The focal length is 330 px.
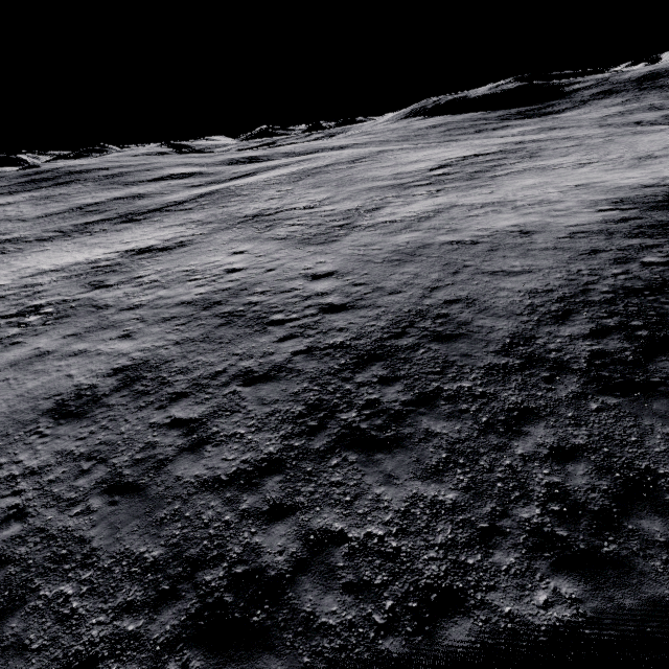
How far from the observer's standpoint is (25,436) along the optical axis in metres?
9.56

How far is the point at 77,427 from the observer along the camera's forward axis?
31.4ft

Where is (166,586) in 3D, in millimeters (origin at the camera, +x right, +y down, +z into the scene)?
(-3031, 4561, 6043)

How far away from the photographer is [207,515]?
693cm

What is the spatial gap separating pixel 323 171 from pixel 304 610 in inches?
1713

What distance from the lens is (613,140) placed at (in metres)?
30.9

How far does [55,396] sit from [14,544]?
5.06 meters

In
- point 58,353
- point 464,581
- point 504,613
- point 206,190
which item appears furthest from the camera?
point 206,190

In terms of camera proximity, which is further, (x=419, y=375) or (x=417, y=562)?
(x=419, y=375)

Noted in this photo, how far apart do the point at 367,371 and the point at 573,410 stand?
4.87 metres

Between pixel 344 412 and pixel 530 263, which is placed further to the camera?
pixel 530 263

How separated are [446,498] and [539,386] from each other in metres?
3.71

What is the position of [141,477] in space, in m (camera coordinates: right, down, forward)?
(-4.55, 3.37, 7.90)

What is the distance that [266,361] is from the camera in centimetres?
1072

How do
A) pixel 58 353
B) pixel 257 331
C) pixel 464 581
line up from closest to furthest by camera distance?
1. pixel 464 581
2. pixel 257 331
3. pixel 58 353

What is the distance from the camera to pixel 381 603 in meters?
5.38

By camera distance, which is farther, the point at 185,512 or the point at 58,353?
the point at 58,353

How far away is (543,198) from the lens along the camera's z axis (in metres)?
17.9

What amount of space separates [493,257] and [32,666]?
16.0m

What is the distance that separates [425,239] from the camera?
16.0 meters

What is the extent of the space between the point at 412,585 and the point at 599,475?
4.08m

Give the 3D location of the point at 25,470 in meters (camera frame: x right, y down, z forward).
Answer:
(-7.89, 3.49, 8.55)

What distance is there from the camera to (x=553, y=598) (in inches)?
200
